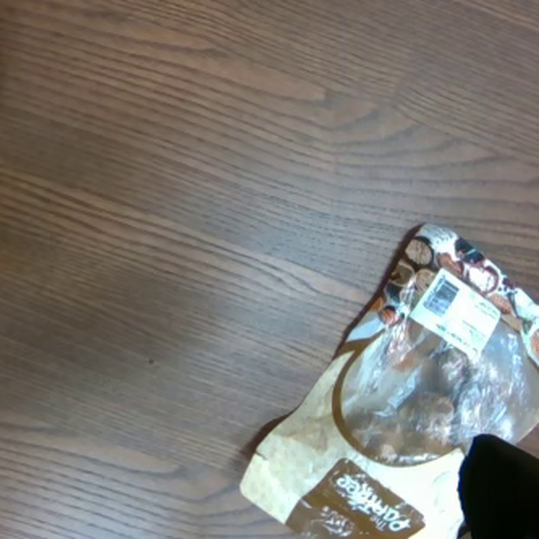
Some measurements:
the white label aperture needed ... 4.8cm.
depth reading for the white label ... 34.6cm.
